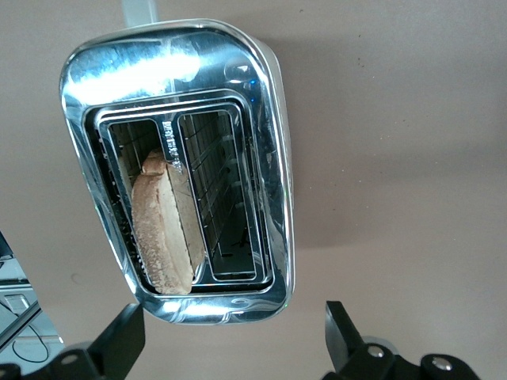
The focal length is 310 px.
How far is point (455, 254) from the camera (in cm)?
43.8
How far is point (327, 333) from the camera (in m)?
0.141
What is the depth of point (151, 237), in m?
0.194
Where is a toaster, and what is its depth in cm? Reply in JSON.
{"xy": [187, 91], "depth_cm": 19.6}
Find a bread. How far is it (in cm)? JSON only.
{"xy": [164, 215], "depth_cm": 20.2}
